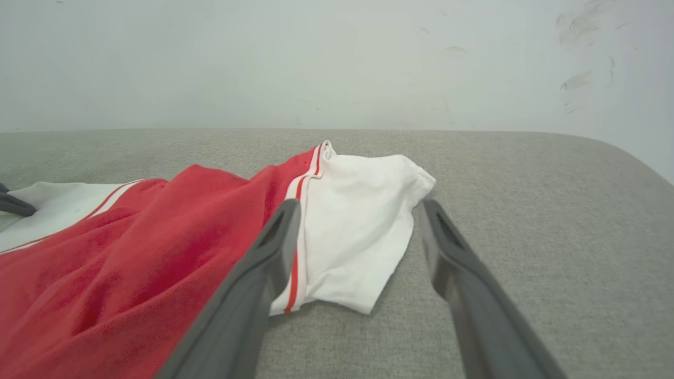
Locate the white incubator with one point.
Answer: I can't find the white incubator in this picture.
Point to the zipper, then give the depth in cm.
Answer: This photo doesn't show any zipper.
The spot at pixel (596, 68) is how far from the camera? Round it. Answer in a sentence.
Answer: I'd estimate 44 centimetres.
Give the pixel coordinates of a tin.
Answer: I don't see a tin.
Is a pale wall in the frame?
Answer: Yes
